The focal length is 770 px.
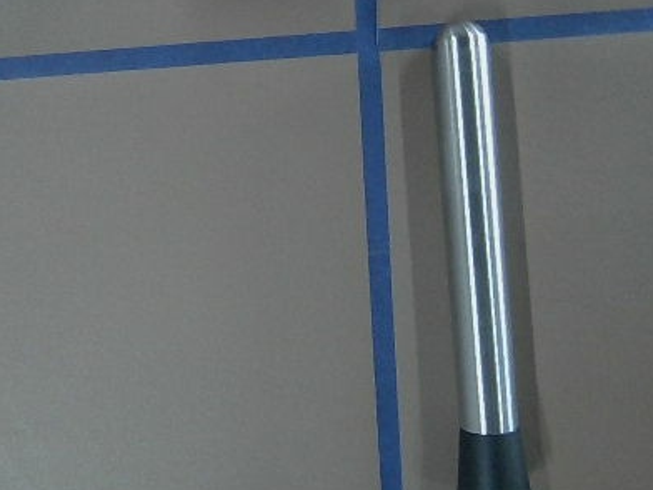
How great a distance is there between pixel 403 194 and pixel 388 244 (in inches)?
0.92

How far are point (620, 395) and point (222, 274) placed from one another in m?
0.188

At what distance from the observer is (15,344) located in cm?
35.3

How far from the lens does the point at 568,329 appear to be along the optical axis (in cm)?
35.8

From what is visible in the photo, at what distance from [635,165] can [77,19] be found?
0.255 metres

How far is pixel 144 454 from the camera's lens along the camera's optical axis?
1.181 feet

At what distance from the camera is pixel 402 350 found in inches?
14.07

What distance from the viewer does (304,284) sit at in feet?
1.159

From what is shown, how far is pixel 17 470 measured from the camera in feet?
1.180

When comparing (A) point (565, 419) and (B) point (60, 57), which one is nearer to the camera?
(B) point (60, 57)

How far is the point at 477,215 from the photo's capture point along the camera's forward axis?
1.101 ft

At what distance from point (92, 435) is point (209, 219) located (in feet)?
0.383

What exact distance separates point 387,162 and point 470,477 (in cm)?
14.2

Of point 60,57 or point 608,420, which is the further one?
point 608,420

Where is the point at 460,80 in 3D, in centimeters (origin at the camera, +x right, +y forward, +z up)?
(5.6, 33.0, 6.9)

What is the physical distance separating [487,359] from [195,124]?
0.164 m

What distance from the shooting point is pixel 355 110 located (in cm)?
34.6

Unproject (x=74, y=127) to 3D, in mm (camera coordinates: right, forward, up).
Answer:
(-114, 343, 53)

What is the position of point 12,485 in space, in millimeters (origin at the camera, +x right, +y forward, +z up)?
(-150, 360, -115)

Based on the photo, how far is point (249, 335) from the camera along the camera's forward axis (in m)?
0.355
